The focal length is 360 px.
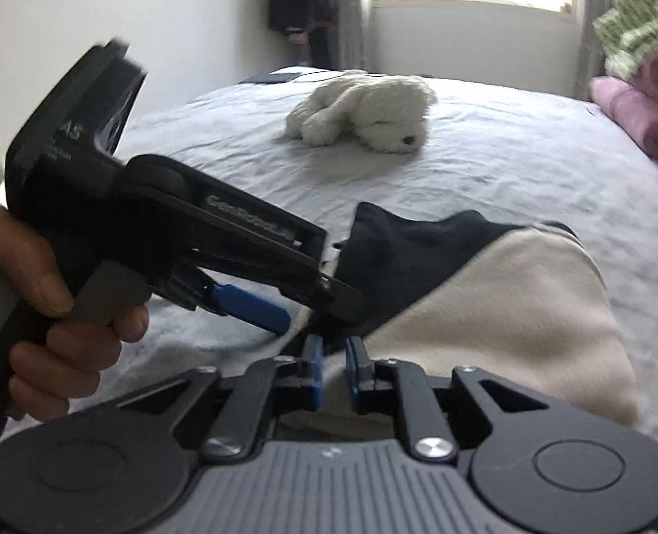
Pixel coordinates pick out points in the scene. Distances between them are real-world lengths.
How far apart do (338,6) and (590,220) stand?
2461 millimetres

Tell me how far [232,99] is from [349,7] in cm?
158.3

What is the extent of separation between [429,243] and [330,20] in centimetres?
253.2

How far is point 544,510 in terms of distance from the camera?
0.124 ft

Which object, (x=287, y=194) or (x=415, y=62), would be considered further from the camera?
(x=415, y=62)

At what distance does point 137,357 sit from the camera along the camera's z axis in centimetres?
21.6

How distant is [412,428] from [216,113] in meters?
1.00

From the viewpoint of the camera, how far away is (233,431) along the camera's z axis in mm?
63

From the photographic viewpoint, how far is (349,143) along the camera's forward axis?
554 mm

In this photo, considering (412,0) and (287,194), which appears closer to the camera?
(287,194)

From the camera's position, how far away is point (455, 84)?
1.12m

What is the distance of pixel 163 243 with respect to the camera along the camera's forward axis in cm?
13.0

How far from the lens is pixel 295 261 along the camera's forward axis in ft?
0.45

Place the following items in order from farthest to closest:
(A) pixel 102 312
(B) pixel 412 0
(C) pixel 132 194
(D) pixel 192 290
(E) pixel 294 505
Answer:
(B) pixel 412 0
(D) pixel 192 290
(A) pixel 102 312
(C) pixel 132 194
(E) pixel 294 505

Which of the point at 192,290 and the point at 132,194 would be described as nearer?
the point at 132,194

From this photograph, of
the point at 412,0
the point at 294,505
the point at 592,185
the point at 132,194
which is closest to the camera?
the point at 294,505

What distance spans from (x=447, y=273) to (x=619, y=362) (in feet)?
0.36

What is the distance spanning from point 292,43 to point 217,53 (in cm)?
68.9

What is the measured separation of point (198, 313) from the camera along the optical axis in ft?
0.84

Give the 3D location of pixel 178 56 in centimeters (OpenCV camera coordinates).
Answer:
(-86.0, -119.3, 165.3)

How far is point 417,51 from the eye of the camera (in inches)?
82.98

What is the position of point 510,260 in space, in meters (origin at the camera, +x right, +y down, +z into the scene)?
(0.105, -0.004, 0.190)

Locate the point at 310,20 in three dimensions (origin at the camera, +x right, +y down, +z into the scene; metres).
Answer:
(-0.124, -1.673, 2.021)
